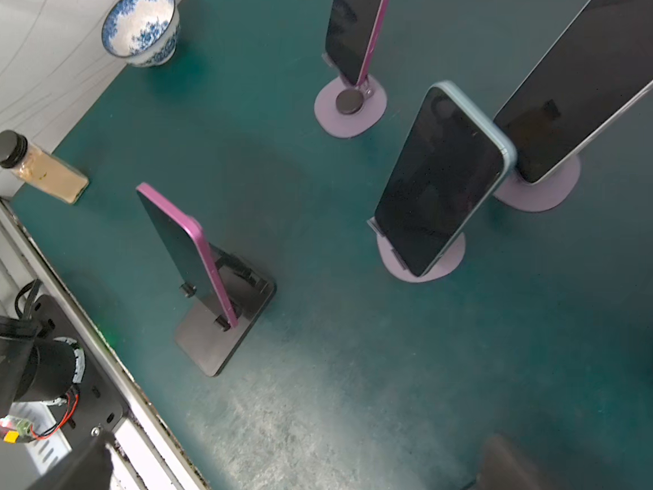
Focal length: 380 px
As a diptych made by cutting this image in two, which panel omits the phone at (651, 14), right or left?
left

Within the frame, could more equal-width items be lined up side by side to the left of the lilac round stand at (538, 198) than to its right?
yes

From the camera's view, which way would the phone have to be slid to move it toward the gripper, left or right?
left

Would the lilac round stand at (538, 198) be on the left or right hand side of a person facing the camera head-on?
left

